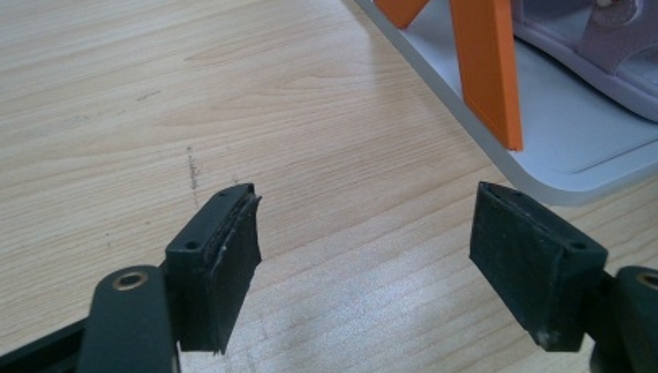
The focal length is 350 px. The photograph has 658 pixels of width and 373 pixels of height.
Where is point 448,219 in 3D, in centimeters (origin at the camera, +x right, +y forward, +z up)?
(5.3, 15.6, -1.5)

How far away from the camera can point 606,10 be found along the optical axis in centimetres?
15.7

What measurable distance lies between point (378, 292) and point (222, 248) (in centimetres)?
8.3

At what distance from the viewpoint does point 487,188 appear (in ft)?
0.314

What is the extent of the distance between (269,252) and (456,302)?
7.8 cm

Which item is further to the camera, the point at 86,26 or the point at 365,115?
the point at 86,26

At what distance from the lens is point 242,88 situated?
0.697 feet

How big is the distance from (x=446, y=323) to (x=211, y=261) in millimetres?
99

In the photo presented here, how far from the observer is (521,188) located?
0.161m

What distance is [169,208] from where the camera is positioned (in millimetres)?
167

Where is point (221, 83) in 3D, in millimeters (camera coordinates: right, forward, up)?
(-67, 216, 64)

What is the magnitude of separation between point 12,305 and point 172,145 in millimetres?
97

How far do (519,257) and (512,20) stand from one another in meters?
0.179

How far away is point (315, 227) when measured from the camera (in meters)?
0.157

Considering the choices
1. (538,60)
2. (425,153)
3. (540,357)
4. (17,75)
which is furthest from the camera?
(17,75)

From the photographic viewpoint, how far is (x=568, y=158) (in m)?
0.160

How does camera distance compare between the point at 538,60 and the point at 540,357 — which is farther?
the point at 538,60

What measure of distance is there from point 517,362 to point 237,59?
22.0 centimetres

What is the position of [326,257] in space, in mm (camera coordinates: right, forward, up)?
(-1, 149, -30)

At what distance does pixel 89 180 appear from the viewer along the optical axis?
0.179 m

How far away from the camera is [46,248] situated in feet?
0.518

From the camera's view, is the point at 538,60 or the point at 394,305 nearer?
the point at 394,305

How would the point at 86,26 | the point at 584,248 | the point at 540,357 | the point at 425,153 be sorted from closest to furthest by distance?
the point at 584,248 < the point at 540,357 < the point at 425,153 < the point at 86,26
